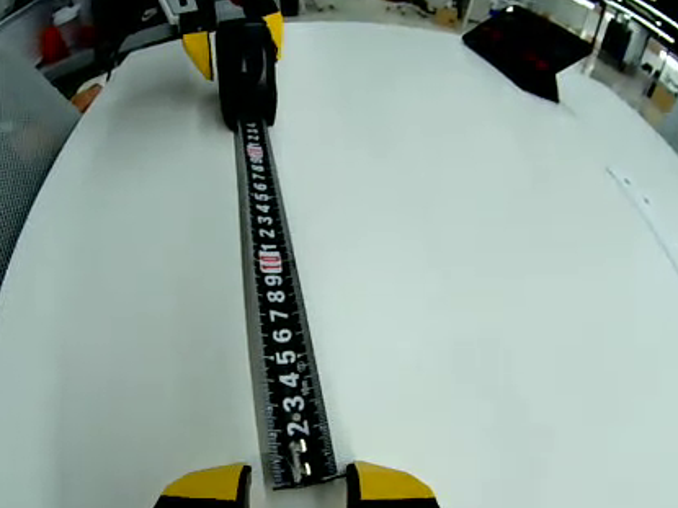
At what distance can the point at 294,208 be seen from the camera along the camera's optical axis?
0.20 m

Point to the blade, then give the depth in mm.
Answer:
(281,320), 140 mm

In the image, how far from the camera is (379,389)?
0.454ft

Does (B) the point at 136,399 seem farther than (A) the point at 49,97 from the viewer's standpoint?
No

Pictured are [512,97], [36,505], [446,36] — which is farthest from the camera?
[446,36]

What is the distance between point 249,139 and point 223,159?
23 mm

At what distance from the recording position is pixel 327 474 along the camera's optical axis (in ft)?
0.33

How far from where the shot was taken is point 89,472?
9.5 centimetres

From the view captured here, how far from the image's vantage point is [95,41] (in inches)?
27.80

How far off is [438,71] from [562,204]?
0.24 meters

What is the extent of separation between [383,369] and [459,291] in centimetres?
6.2

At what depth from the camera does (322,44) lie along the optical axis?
403 mm

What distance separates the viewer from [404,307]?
16.5cm

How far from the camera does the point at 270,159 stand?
0.21 m

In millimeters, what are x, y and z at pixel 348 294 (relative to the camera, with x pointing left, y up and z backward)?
(-5, -20, -166)

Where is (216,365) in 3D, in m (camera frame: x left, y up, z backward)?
(0.052, -0.047, -0.136)

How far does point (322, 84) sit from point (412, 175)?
0.15 metres

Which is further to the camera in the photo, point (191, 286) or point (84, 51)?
point (84, 51)
